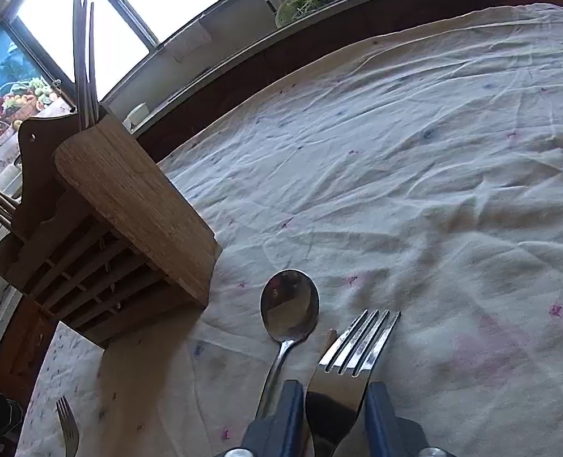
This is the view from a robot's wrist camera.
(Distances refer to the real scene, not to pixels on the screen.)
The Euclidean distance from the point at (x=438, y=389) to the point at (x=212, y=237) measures 19.6cm.
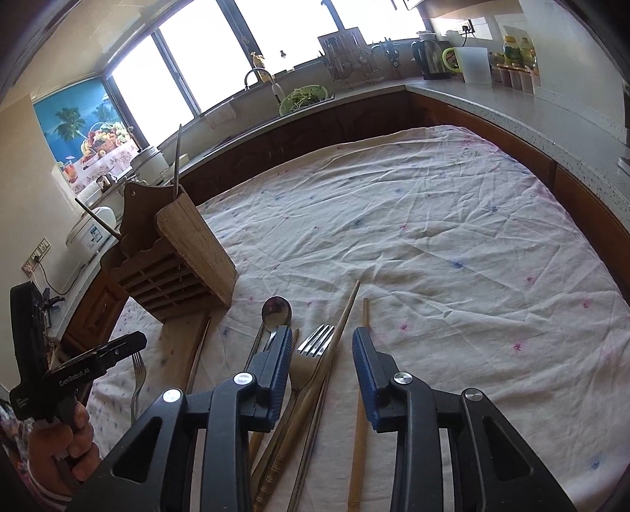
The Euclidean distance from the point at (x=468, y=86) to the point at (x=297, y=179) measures 71.2cm.
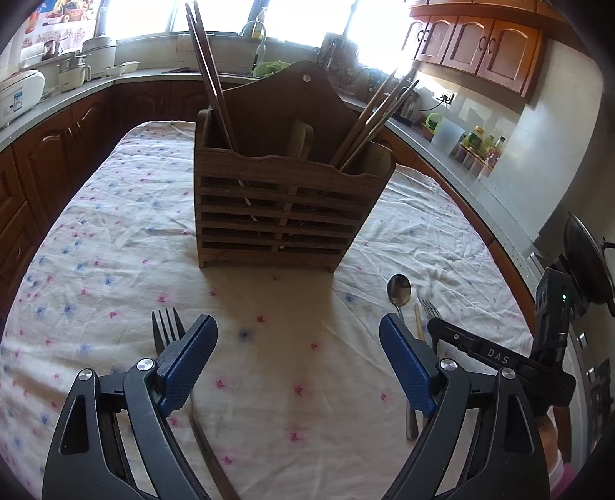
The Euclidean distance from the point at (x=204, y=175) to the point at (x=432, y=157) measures 81.4cm.
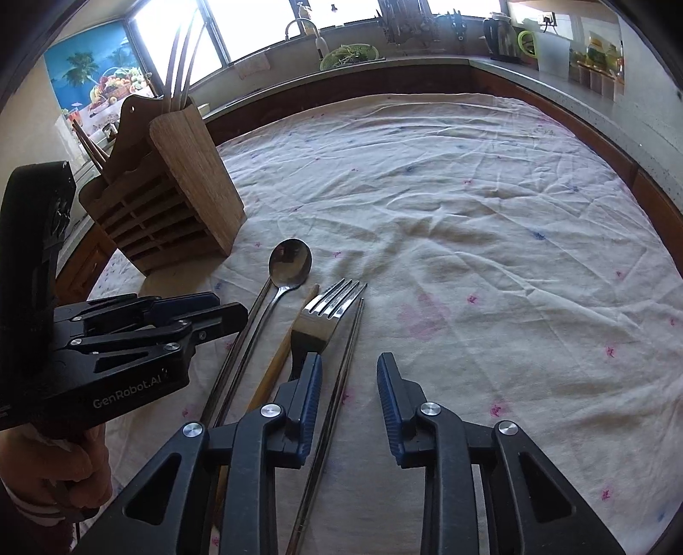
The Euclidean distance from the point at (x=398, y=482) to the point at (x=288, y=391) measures 6.3cm.
